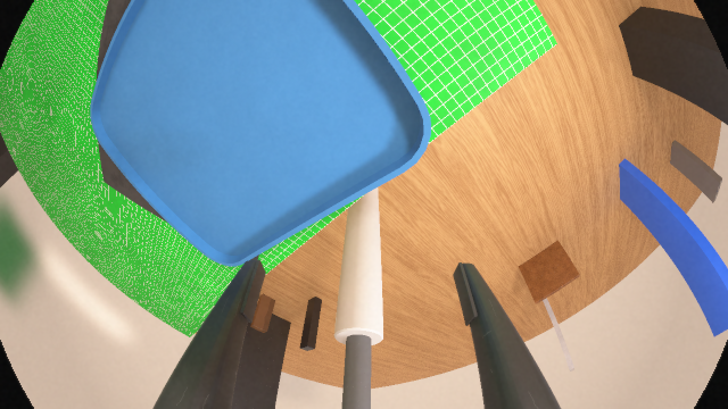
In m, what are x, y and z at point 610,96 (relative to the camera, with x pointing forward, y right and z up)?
(0.799, 1.490, 0.657)

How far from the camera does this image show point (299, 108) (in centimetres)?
17.8

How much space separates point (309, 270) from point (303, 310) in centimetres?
66.1

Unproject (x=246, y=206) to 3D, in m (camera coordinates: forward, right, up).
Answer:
(0.237, -0.126, -0.002)

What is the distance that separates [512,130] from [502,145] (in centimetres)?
10.2

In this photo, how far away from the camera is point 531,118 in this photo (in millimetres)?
974

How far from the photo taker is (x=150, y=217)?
0.261m

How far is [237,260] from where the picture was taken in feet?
0.905

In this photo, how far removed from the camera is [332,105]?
17.6cm

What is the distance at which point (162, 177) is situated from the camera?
8.48 inches

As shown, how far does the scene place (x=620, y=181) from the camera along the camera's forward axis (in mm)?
1116

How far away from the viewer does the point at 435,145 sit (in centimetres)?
110.4

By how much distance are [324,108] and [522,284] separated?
2.385m

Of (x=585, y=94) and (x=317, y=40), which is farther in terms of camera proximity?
(x=585, y=94)

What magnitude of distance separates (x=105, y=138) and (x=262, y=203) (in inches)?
9.85

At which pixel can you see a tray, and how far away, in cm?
(254,115), 18.0 cm

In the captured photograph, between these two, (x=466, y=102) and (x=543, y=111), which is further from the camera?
(x=543, y=111)
